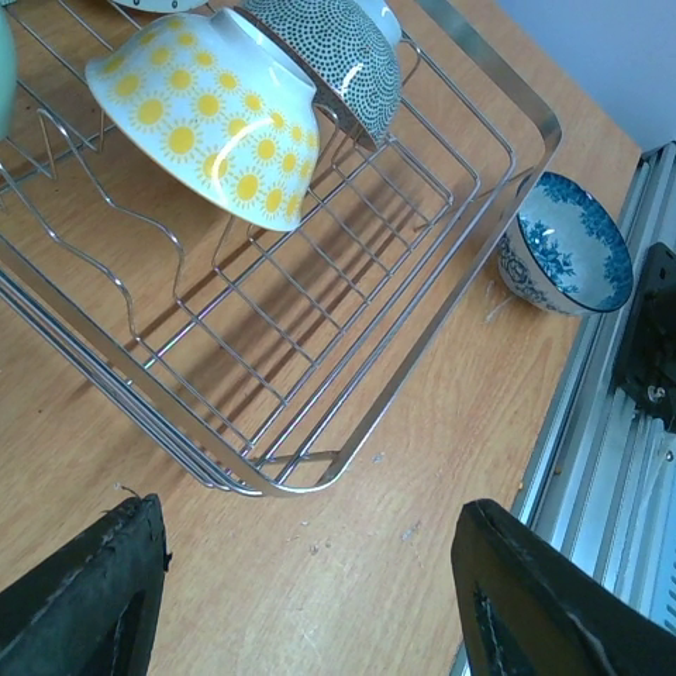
Measured point to point, the dish rack at column 233, row 334 and the blue floral bowl at column 565, row 261 are 30.0 cm apart.
Measured point to point, the grey scale-patterned bowl at column 330, row 35 and the yellow-flowered bowl at column 204, row 95 are 10.0 cm apart.
In reality, the yellow-flowered bowl at column 204, row 95 is 9.5 cm wide.
The yellow-flowered bowl at column 204, row 95 is at a depth of 21.8 cm.
The camera is separated from the dish rack at column 233, row 334 by 31.6 cm.
The depth of the blue floral bowl at column 565, row 261 is 45.6 cm.
